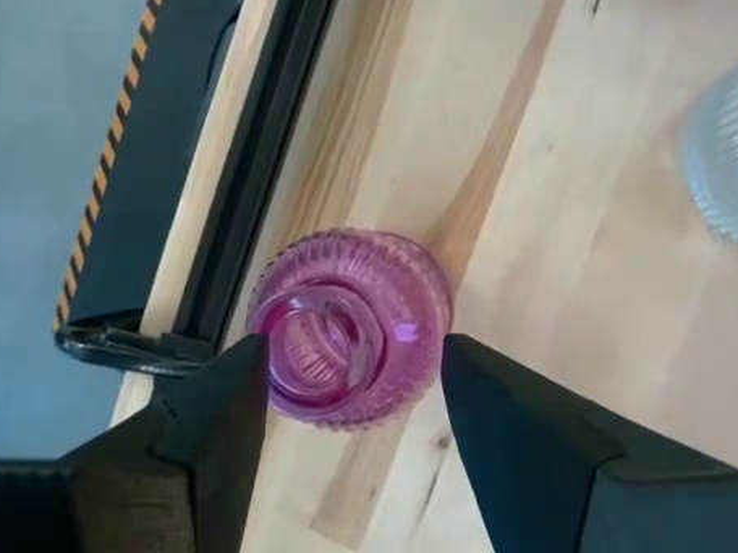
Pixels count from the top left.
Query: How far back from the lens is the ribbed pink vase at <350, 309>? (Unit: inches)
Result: 5.3 in.
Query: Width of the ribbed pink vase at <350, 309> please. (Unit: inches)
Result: 2.1 in.
